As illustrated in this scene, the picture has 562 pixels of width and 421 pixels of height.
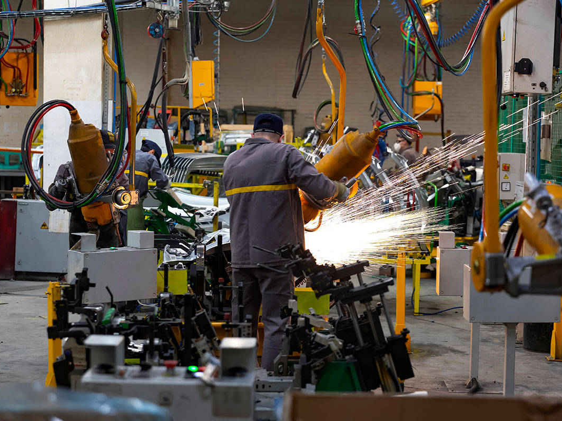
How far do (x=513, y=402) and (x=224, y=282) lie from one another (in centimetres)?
331

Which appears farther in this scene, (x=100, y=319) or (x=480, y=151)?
(x=480, y=151)

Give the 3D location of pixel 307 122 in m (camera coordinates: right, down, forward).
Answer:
(0.68, -2.22, 16.96)

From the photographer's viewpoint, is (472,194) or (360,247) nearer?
(360,247)

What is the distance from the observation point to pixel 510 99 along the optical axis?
27.0 feet

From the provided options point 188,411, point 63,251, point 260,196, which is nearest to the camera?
point 188,411

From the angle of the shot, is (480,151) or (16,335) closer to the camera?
(16,335)

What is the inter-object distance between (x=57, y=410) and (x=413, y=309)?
6.13 metres

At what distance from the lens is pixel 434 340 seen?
238 inches

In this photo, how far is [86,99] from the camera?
658 centimetres

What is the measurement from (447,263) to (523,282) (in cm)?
243

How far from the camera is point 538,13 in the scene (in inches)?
185

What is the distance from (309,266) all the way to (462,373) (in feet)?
8.13

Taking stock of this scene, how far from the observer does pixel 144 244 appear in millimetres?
3813

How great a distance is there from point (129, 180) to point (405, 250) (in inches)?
122

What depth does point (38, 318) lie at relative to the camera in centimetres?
666

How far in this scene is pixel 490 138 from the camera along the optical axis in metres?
1.84

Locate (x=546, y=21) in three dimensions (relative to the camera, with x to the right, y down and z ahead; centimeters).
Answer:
(188, -134, 475)

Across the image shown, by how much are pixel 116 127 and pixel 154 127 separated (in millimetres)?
3276

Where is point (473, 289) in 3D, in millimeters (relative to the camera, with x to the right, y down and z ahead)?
(1061, 436, 3691)

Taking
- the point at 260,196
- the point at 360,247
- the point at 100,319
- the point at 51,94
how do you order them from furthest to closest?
the point at 51,94, the point at 360,247, the point at 260,196, the point at 100,319

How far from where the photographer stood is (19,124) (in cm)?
1647

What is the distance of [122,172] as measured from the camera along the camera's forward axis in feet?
15.6
